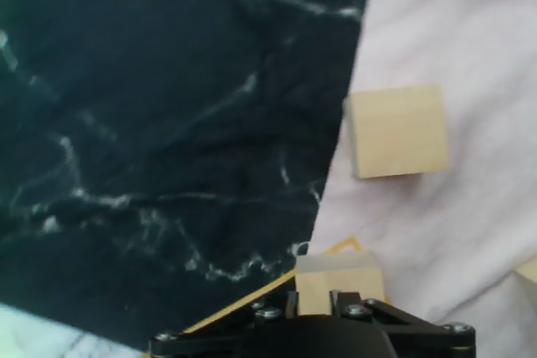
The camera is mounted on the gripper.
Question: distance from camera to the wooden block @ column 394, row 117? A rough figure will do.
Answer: approximately 30 centimetres

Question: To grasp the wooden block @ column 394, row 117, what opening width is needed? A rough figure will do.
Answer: approximately 6 centimetres

